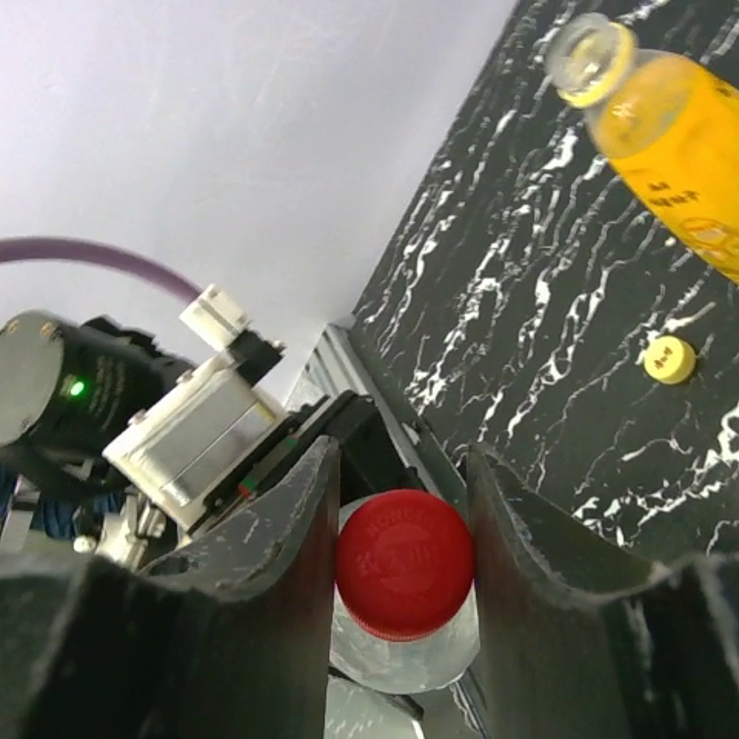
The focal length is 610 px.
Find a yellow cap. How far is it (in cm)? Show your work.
Location: (668, 357)
Opposite edges: (647, 349), (692, 372)
Size in pixels = √((692 - 647)² + (372 - 349)²) = 51 px
True size ≈ 3.2 cm
Depth = focal length × true size / size in pixels = 610 × 3.2 / 51 = 38.3 cm
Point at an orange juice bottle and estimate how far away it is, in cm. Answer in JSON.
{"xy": [738, 185], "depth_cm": 24.7}
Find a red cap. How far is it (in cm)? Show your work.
Location: (405, 542)
Opposite edges: (404, 490), (404, 639)
Size in pixels = 639 - 490 = 149 px
True size ≈ 3.1 cm
Depth = focal length × true size / size in pixels = 610 × 3.1 / 149 = 12.7 cm
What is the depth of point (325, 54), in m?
0.700
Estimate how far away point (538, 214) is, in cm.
56.0
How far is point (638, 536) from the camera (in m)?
0.385
